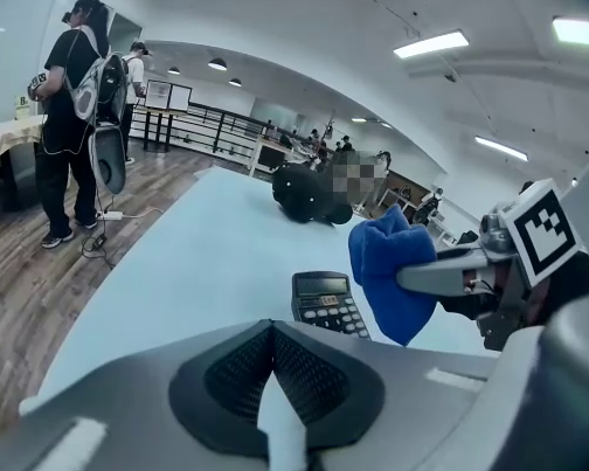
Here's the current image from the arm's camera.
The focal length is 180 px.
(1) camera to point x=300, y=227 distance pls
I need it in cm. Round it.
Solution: 49 cm
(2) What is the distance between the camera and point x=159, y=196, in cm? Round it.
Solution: 149 cm
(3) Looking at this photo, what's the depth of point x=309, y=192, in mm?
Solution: 436 mm
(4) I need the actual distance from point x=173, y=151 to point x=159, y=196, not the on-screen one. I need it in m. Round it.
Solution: 1.94 m
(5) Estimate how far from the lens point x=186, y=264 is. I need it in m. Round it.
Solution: 0.23 m
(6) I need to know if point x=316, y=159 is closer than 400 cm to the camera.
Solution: yep
